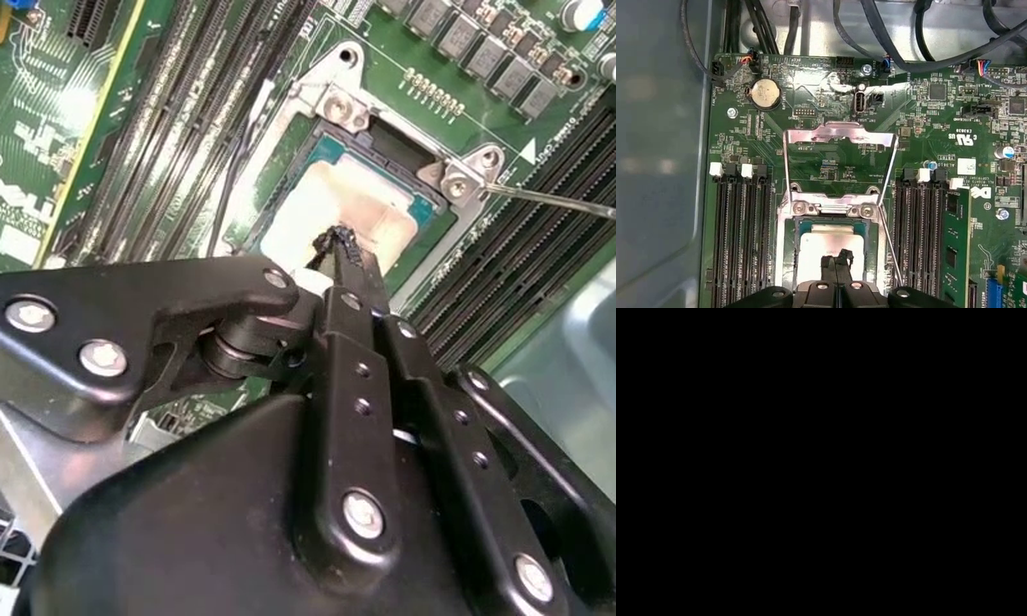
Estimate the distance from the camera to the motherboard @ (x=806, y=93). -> Approximately 19.2 centimeters.
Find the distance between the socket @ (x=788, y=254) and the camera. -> Somewhere near 18.4 centimeters.
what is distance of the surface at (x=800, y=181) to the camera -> The surface at (x=800, y=181) sits about 18.9 centimeters away.
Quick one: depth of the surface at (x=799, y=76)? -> 19.3 centimeters or so.
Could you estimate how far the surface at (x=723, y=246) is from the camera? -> 18.3 centimeters, roughly.
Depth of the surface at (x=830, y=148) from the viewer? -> Estimated at 19.0 centimeters.
